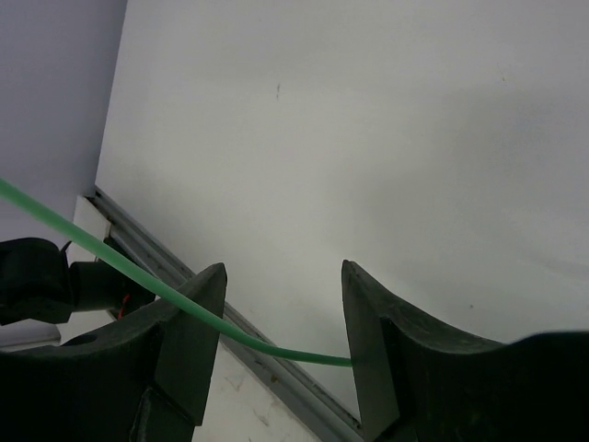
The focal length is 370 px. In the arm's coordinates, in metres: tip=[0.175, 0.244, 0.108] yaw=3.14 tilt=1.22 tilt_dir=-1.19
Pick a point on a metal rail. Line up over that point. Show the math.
Metal rail: at (277, 373)
Spot straight below the gripper: (396, 275)
Offset right in the picture ≈ -0.105 m
Offset up in the picture ≈ -0.068 m
Picture right, in the arm's axes = (cos(yaw), sin(yaw)) = (cos(3.14), sin(3.14)) = (-1.000, 0.002)
Picture up, in the arm's axes = (-sin(yaw), cos(yaw)) = (-0.002, -1.000)
Move = offset right × picture right + offset up × picture up = -0.105 × (-1.000, 0.002) + (-0.068) × (-0.002, -1.000) = (0.105, 0.068) m
New position = tip + move = (0.175, 0.244) + (0.105, 0.068) = (0.280, 0.312) m
Length of the move = √(0.105² + 0.068²) = 0.125 m
Lined up before the move (within 0.02 m)? 0.125 ≥ 0.02, so no
